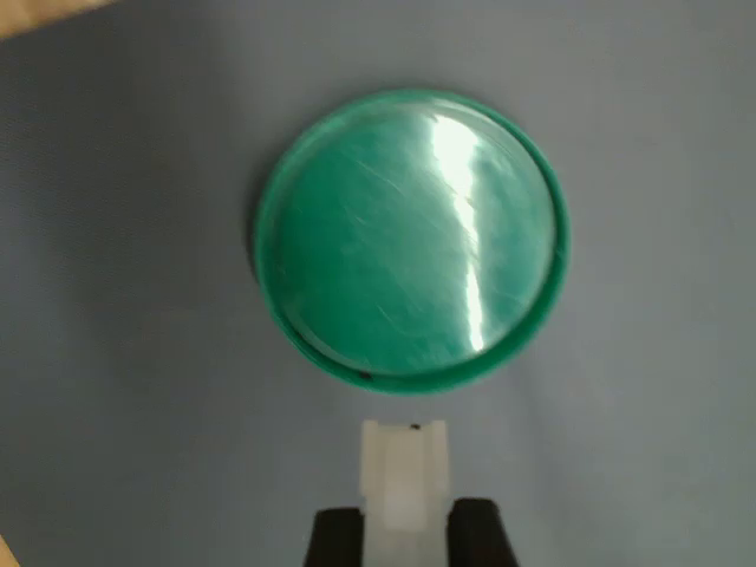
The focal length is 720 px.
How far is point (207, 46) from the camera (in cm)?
18.5
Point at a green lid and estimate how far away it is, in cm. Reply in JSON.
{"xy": [410, 236], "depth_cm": 19.9}
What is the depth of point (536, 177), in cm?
19.7
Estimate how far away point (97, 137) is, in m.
0.190
